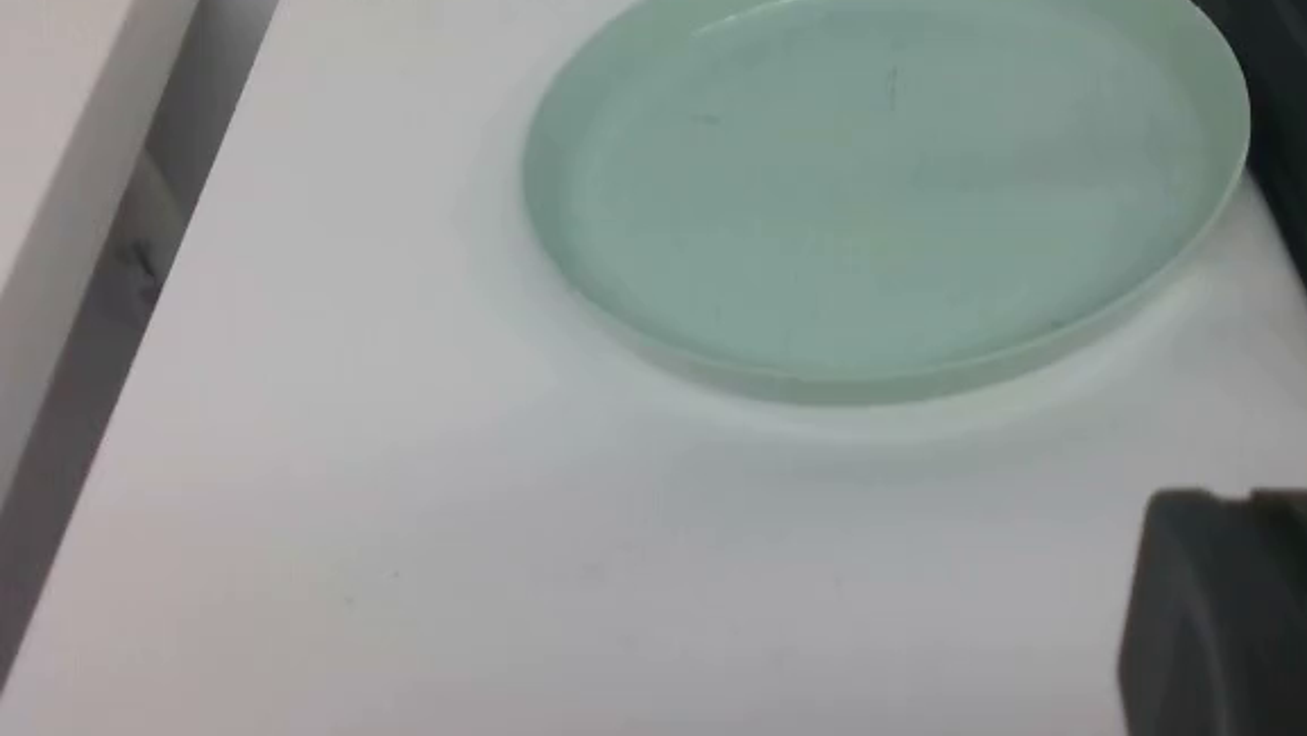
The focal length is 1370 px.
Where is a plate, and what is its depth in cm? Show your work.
Pixel: (868, 164)
Opposite edges: (524, 161), (1242, 161)
Size in the image = 1242 − 524 = 718 px
Real size ≈ 20.6 cm
Depth = focal length × real size ÷ size in the image = 1370 × 20.6 ÷ 718 = 39.3 cm
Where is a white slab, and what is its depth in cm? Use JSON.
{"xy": [404, 531], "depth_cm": 33.7}
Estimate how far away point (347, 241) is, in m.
0.423
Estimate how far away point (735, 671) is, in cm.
29.7
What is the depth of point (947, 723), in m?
0.282
